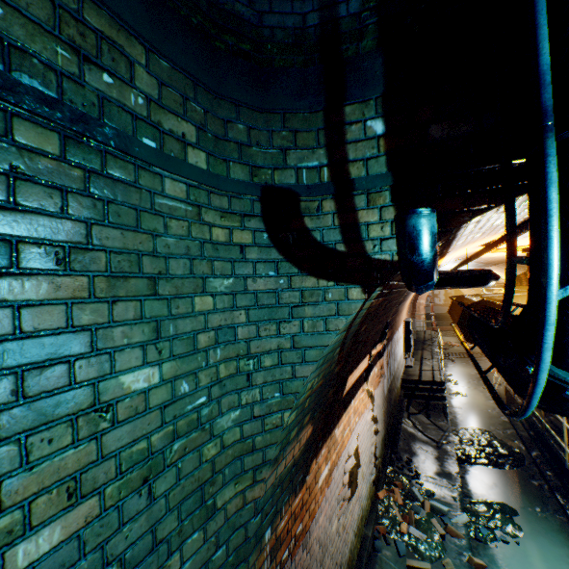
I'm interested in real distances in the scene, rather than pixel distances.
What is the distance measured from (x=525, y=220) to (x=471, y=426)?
849 centimetres

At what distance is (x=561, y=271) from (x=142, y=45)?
190cm

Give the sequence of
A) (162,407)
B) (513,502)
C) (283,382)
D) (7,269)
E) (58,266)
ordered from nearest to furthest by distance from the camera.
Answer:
(7,269) → (58,266) → (162,407) → (283,382) → (513,502)

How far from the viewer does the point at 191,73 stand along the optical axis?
5.19ft

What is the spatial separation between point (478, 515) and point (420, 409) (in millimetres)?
4334

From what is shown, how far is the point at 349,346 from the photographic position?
9.56 feet

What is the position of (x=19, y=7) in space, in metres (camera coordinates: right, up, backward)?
(-0.80, 0.84, -0.95)

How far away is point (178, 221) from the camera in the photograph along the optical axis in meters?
1.48

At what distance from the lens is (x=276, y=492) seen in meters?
2.03

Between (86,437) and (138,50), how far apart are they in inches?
61.0

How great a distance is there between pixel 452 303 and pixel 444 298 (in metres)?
35.3

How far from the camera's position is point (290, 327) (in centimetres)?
190

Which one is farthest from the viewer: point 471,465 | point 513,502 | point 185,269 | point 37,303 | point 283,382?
point 471,465

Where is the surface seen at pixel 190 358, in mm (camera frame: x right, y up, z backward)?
(-454, -358, -1488)

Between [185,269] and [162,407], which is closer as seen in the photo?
[162,407]

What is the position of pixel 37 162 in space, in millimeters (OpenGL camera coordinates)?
(-760, 375, -964)

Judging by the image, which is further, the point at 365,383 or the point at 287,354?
the point at 365,383

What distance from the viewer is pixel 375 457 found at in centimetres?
560

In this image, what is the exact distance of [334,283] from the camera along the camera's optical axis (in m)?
1.91

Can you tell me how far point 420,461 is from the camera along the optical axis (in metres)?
7.07

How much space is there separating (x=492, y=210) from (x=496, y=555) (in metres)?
6.01

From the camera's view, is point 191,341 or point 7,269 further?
point 191,341

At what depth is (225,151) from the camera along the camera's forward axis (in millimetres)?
1774
